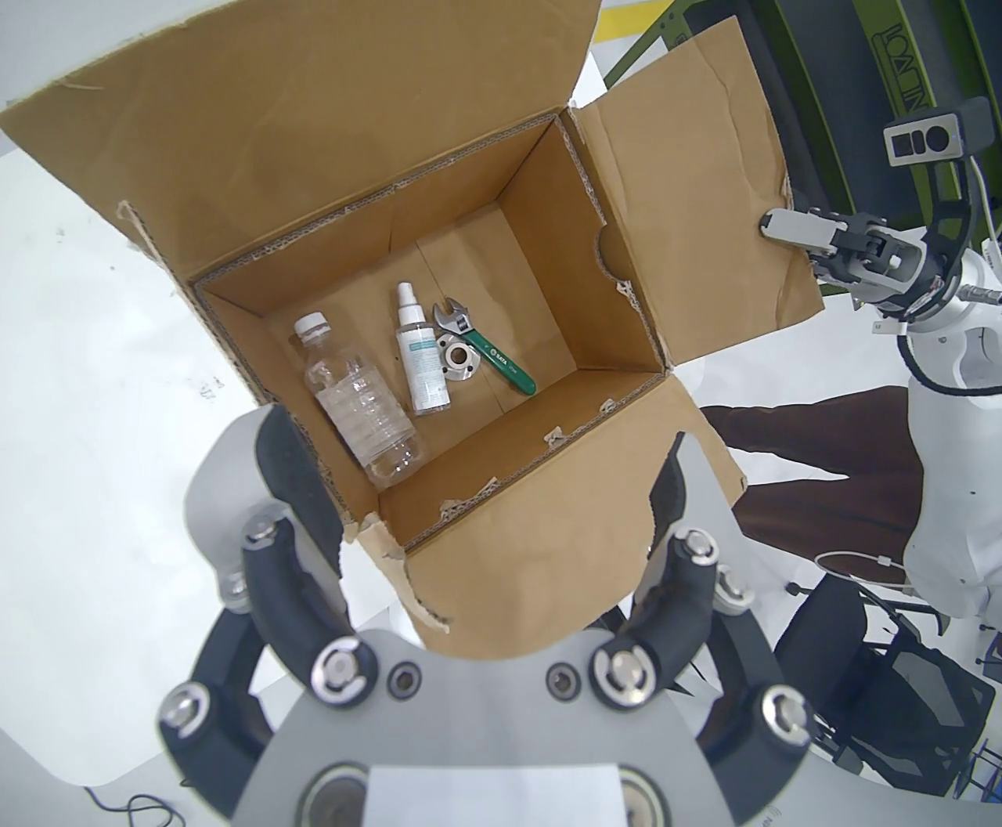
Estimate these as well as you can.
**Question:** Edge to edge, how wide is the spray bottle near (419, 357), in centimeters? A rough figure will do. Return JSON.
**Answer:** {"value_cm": 4}

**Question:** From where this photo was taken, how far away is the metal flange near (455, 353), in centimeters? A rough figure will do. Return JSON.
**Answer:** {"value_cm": 42}

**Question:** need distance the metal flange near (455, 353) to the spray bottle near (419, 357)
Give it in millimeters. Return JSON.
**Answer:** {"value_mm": 52}

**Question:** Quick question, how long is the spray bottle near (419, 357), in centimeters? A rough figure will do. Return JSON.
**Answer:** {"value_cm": 13}

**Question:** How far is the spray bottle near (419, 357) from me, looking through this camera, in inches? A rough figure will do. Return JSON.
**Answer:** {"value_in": 15}

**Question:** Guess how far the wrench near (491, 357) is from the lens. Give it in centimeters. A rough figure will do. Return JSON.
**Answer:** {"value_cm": 42}

